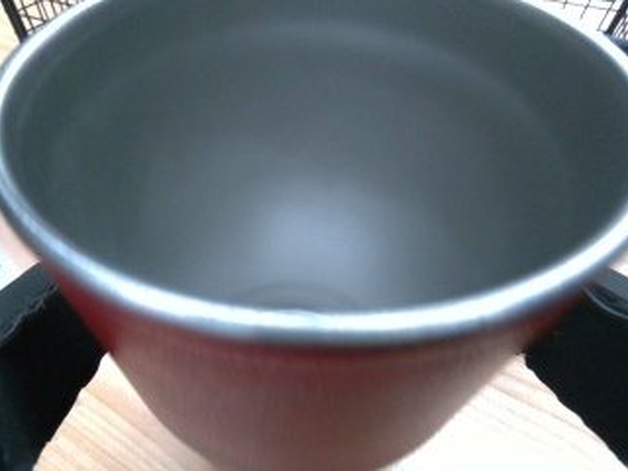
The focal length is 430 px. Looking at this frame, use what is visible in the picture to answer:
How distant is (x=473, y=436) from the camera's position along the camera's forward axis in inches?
6.12

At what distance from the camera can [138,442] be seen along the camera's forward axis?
14.5 cm

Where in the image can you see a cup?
[318, 197]

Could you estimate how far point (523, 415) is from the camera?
0.161 m

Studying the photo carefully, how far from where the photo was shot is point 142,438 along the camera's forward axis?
0.146 meters

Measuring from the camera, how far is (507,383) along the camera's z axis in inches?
6.63

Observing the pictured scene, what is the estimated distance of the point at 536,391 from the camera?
0.550 feet
